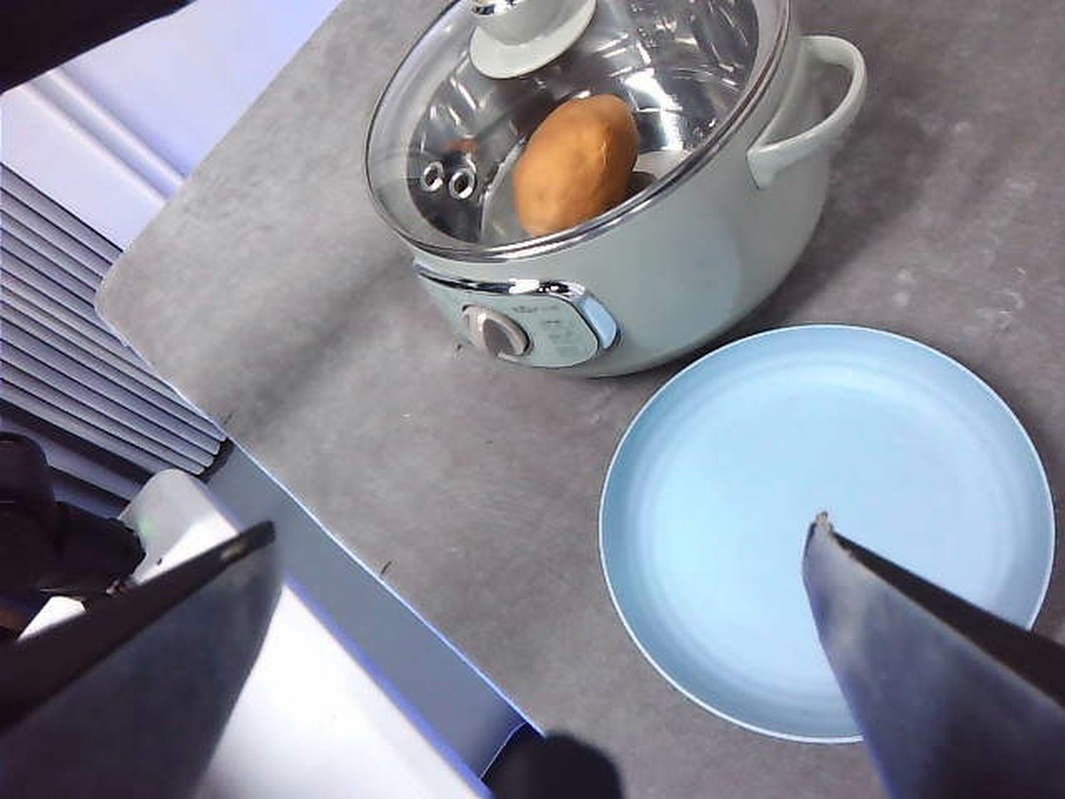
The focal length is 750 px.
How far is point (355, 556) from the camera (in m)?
0.485
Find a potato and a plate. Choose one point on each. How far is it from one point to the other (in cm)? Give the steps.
Potato: at (574, 165), depth ≈ 41.3 cm
Plate: at (852, 423), depth ≈ 38.2 cm
Difference across the image ≈ 19.9 cm
Depth difference = 41.3 - 38.2 = 3.1 cm
Total distance = √(difference across the image² + depth difference²) = √(19.9² + 3.1²) = 20.1 cm
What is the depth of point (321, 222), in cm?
67.9
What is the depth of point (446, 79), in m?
0.471
